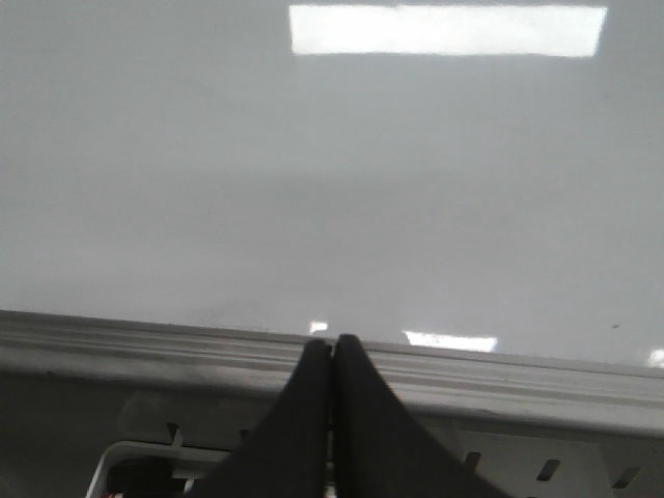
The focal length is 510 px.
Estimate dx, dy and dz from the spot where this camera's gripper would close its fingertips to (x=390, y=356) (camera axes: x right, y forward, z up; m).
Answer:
(0.024, 0.110, -0.021)

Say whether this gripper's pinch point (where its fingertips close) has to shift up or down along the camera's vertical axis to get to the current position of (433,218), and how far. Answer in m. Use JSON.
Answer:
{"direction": "up", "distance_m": 0.041}

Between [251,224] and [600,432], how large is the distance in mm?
183

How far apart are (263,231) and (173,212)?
4.4 cm

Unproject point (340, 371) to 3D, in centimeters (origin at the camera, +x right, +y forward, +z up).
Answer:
(0.1, 9.6, -2.5)

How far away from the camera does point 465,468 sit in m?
0.07

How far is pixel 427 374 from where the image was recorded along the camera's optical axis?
22.7cm

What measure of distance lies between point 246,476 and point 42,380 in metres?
0.22

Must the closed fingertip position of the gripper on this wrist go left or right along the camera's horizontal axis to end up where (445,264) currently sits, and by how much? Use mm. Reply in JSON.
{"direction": "right", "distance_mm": 49}

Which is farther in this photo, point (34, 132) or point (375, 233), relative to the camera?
point (34, 132)

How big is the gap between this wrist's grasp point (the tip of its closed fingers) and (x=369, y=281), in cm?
11.6

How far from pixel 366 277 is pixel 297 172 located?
0.196ft

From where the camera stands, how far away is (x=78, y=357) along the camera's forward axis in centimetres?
23.2

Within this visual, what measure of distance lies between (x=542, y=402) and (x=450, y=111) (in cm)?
14.1

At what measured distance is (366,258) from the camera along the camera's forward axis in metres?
0.23

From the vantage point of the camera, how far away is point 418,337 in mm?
235

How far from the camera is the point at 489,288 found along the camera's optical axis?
0.23 meters

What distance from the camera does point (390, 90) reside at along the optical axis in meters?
0.26

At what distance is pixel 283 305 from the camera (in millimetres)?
238

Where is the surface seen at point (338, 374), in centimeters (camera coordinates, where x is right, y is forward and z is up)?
(0.0, 9.5, -2.6)

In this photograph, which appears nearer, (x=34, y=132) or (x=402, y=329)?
(x=402, y=329)

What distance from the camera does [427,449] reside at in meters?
0.07

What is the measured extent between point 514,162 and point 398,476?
0.20m

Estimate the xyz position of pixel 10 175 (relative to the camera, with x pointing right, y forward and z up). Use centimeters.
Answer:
(-15.8, 24.9, 3.0)
